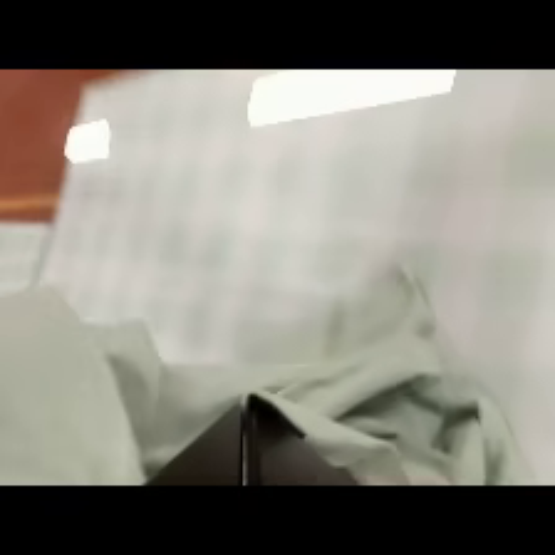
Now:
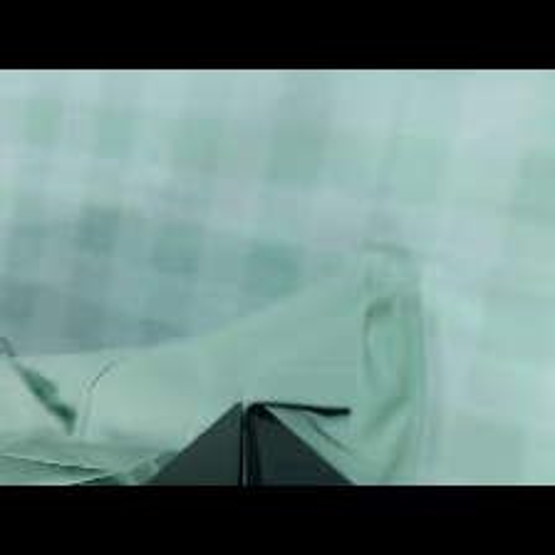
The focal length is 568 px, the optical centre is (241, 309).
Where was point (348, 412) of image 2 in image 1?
out of view
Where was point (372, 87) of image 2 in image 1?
out of view
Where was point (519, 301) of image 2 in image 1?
out of view
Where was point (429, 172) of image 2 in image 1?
out of view
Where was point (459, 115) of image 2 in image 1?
out of view
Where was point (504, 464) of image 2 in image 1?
out of view
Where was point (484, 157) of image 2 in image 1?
out of view
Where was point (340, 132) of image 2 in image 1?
out of view
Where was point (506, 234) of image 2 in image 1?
out of view
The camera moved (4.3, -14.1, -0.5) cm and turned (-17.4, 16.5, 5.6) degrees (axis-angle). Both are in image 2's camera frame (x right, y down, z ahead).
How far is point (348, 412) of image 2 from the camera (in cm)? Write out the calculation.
Same point in image 1: out of view, so can't triangulate
Estimated depth ≈ 36.7 cm
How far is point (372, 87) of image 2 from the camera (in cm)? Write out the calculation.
Same point in image 1: out of view, so can't triangulate
Estimated depth ≈ 36.5 cm
